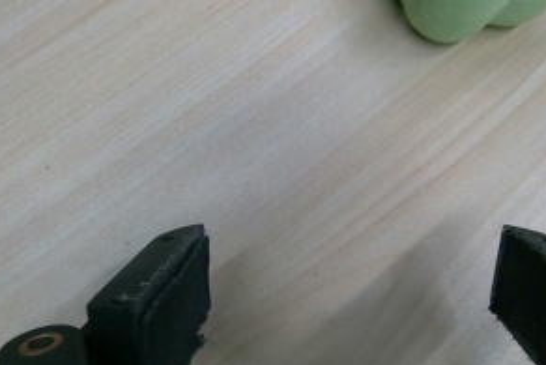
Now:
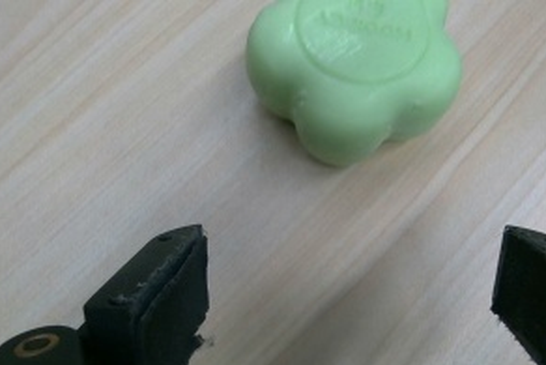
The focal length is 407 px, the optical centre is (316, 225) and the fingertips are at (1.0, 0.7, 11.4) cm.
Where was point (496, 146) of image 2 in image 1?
out of view
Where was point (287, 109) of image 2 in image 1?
out of view
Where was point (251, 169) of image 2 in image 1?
[347, 40]
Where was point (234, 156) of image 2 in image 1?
[328, 26]
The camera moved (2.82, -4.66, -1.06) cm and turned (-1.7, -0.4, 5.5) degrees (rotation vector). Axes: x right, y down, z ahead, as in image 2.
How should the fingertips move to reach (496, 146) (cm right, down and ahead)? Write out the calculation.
Match in image 1: out of view, so can't triangulate
Estimated depth ≈ 15.0 cm
Right of the camera = (x - centre x) * depth / focal length = (496 - 316) * 15.0 / 407 = 6.6 cm
Down from the camera = (y - centre y) * depth / focal length = (146 - 225) * 15.0 / 407 = -2.9 cm
Offset = (right, down, depth) - fingertips = (6.6, -2.9, 15.0) - (1.0, 0.7, 11.4) = (5.6, -3.6, 3.6) cm
Is that point where the fingertips would close? no
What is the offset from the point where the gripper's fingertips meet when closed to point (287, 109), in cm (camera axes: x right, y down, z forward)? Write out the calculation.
Match in image 1: out of view, so can't triangulate
Estimated depth ≈ 12.4 cm
Right of the camera = (x - centre x) * depth / focal length = (287 - 316) * 12.4 / 407 = -0.9 cm
Down from the camera = (y - centre y) * depth / focal length = (109 - 225) * 12.4 / 407 = -3.5 cm
Offset = (right, down, depth) - fingertips = (-0.9, -3.5, 12.4) - (1.0, 0.7, 11.4) = (-1.9, -4.2, 1.0) cm
Is that point where the fingertips would close? no
